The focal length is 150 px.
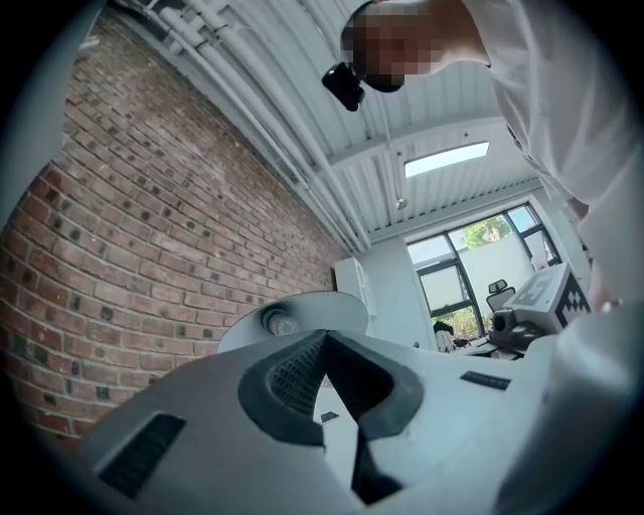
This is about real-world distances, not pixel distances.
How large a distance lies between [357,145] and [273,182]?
1.10 m

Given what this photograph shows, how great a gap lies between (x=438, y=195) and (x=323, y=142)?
7.575 ft

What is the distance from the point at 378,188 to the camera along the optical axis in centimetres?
223.3

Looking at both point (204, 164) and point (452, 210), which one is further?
point (452, 210)

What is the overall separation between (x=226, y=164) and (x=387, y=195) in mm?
2342

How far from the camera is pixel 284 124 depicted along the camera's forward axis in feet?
4.04

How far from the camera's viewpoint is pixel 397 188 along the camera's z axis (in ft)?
7.11

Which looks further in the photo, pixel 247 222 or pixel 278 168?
pixel 278 168

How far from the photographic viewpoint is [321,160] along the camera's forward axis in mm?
1325

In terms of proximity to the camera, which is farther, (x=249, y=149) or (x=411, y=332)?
(x=411, y=332)

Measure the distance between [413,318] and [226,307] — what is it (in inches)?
105.38

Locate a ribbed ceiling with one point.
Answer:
(302, 79)

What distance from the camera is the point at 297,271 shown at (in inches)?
47.43

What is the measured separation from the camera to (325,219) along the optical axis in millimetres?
2167

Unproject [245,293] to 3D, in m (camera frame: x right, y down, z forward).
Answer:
(-0.397, 0.191, 0.701)

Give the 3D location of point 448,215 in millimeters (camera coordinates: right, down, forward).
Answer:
(2516, -802, 2566)

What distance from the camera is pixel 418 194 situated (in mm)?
2361

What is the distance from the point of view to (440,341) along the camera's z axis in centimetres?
196.9
